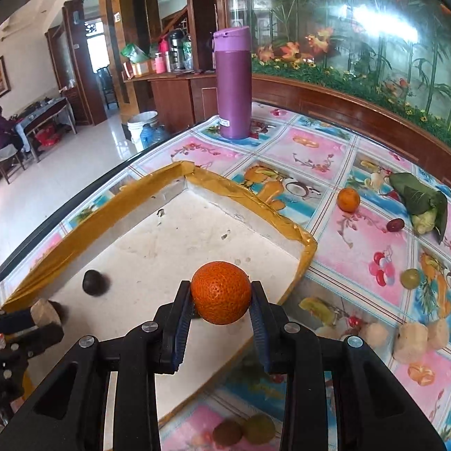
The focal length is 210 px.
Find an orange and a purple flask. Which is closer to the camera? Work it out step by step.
Orange: pixel (220, 287), depth: about 10.3 cm
Purple flask: pixel (236, 101), depth: about 32.5 cm
Compare the depths: 10.3 < 32.5
Answer: orange
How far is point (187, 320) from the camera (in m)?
0.095
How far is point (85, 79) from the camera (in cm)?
223.9
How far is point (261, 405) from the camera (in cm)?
12.3
